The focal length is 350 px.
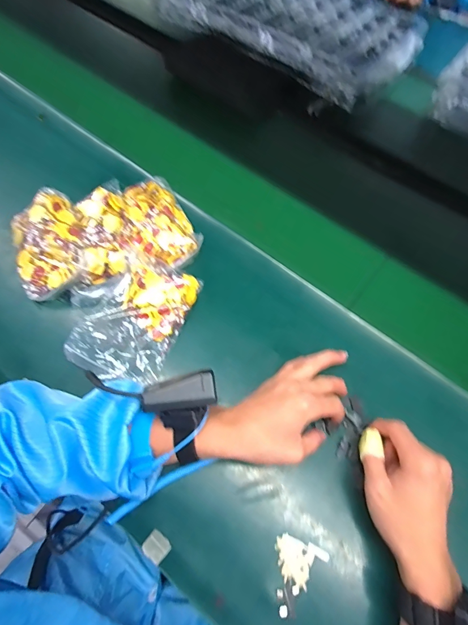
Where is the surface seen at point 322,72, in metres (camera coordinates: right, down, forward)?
(0.163, -0.444, 0.642)

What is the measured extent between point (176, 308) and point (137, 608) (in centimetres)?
35.7

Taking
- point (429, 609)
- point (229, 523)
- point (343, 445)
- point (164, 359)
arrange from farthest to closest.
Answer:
point (164, 359) → point (343, 445) → point (229, 523) → point (429, 609)

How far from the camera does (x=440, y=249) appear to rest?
0.69 m

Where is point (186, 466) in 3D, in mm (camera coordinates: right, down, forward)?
(-51, 163, 368)

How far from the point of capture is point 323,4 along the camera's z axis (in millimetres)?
734

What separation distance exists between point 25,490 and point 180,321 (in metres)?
0.23

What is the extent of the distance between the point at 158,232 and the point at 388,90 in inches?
22.24

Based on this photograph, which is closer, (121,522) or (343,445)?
(121,522)

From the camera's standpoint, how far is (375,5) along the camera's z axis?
744 millimetres

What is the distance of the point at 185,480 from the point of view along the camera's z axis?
36.7 centimetres

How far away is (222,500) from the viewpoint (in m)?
0.36

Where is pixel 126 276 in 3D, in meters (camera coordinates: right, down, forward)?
(-0.131, -0.044, 0.424)

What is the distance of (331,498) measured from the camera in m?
0.37

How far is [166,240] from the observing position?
0.47 m

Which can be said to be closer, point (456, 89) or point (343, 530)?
point (343, 530)

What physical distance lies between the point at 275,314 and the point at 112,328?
20.6cm

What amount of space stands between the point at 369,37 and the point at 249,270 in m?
0.59

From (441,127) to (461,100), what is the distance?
56mm

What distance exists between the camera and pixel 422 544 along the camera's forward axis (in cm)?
29.9

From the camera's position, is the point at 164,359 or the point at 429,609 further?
the point at 164,359

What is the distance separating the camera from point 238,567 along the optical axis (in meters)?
0.34

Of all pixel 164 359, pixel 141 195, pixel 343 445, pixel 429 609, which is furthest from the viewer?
pixel 141 195
